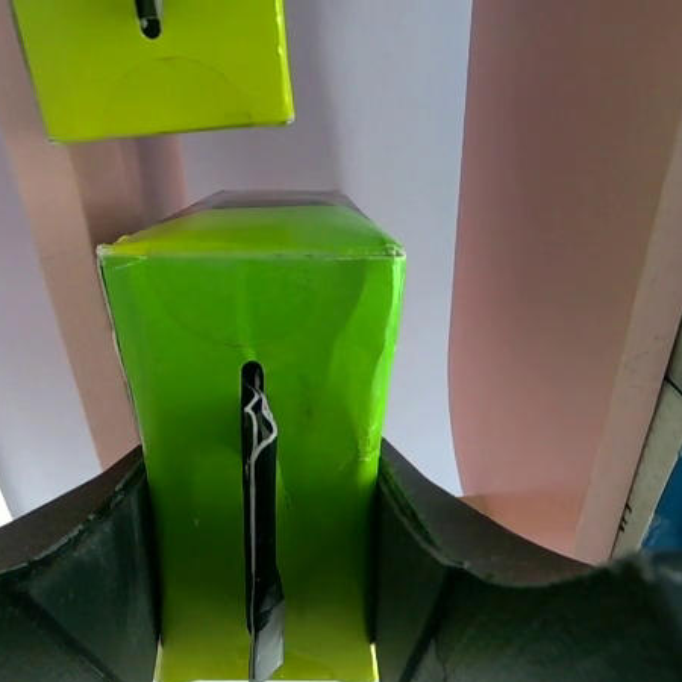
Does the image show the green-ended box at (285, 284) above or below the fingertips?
above
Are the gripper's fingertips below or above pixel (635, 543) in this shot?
above
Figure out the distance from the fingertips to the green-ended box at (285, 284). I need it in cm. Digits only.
6.2
